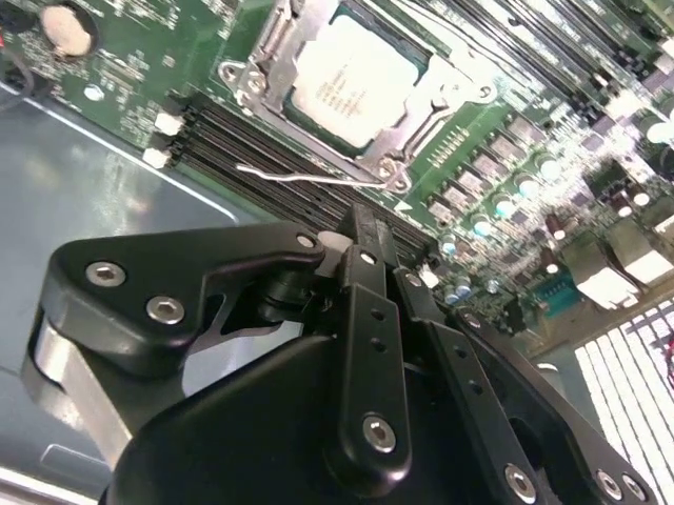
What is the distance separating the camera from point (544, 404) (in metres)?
0.10

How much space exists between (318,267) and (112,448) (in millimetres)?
66

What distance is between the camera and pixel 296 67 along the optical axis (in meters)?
0.17

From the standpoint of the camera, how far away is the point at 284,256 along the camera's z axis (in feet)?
0.34

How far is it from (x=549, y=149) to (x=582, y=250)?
0.185 ft

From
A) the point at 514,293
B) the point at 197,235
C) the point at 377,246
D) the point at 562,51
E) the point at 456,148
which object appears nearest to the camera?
the point at 197,235

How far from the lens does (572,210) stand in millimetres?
206

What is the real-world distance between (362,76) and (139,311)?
0.14 meters

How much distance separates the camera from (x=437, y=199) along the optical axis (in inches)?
8.13

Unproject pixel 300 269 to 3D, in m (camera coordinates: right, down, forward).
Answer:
(-0.009, 0.005, 0.111)

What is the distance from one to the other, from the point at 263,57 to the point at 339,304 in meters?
0.12

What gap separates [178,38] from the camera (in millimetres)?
179

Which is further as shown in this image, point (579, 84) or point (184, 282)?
point (579, 84)

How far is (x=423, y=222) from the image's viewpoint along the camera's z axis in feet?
0.73

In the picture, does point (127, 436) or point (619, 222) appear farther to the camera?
point (619, 222)

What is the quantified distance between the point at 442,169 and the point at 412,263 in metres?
0.06

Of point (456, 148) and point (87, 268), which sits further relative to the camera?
point (456, 148)

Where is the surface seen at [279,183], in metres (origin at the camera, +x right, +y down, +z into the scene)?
(-0.029, -0.034, 0.216)

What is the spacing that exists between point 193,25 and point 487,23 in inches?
4.71

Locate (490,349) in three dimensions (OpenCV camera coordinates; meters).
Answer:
(0.042, 0.027, 0.112)

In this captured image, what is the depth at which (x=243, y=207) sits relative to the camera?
0.754 ft

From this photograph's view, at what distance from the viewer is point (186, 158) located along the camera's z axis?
8.36 inches

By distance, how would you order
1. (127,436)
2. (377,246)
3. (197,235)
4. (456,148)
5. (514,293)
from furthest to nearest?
(514,293)
(456,148)
(377,246)
(197,235)
(127,436)
